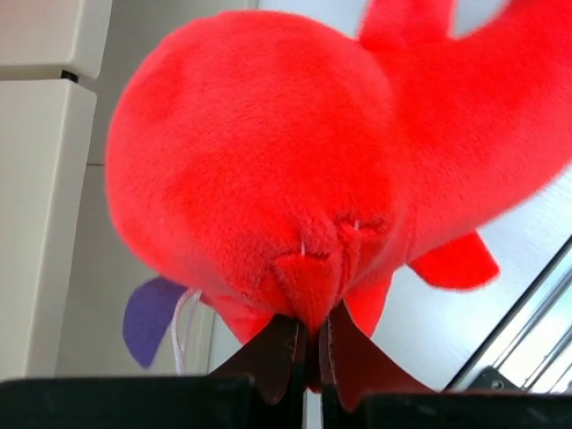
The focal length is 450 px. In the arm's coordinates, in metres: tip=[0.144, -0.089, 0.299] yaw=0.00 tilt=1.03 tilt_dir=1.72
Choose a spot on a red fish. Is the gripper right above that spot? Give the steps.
Red fish: pixel (294, 160)
Where the gripper would land: (313, 299)
Error right in the image ≈ 0.006 m (measured parallel to the ground, though from here the point appears left of the landing spot)
Error up in the image ≈ 0.034 m
Image right, in the arm's axes = (cos(yaw), sin(yaw)) = (cos(0.00), sin(0.00)) = (1.000, 0.000)
Image up, in the arm's axes = (-sin(yaw), cos(yaw)) = (0.000, 1.000)
Move = error right × image right + error up × image up = 0.006 × (1.000, 0.000) + 0.034 × (0.000, 1.000) = (0.006, 0.034) m
Goal = tip + move = (0.144, -0.089) + (0.006, 0.034) = (0.150, -0.055) m
Length of the move = √(0.006² + 0.034²) = 0.035 m
Lined up (within 0.02 m)? 0.035 ≥ 0.02, so no
